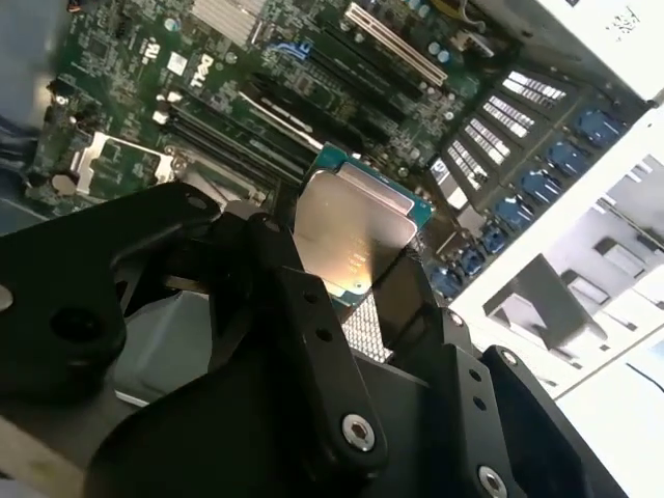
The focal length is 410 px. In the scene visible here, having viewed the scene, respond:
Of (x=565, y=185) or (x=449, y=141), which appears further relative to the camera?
(x=449, y=141)

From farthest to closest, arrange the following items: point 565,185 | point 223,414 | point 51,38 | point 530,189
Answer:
point 51,38
point 530,189
point 565,185
point 223,414

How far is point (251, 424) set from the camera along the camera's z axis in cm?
6.5

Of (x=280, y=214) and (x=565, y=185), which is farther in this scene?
(x=565, y=185)

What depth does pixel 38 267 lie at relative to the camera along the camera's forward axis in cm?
6.7

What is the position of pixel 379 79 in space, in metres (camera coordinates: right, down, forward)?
(0.037, -0.129, 0.313)

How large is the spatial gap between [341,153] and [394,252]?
0.136 feet

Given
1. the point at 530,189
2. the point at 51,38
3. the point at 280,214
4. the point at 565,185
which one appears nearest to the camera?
the point at 280,214

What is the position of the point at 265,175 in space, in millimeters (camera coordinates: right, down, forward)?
(-57, -62, 354)

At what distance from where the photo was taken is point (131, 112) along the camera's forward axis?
32.9cm

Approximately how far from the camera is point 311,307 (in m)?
0.083

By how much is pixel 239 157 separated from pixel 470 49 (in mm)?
195

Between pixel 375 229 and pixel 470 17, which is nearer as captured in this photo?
pixel 375 229

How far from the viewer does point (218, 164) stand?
35.1cm

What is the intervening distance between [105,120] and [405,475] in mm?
360

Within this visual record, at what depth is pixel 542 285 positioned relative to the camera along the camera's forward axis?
0.346m

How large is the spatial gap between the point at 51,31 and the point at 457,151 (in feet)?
1.064

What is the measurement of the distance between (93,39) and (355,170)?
0.282 meters

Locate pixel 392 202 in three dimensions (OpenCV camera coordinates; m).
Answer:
(0.021, -0.015, 0.139)

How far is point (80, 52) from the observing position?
1.006 ft

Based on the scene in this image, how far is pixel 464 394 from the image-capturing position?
0.082 metres

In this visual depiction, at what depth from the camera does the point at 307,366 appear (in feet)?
0.226

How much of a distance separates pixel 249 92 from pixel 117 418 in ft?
0.760
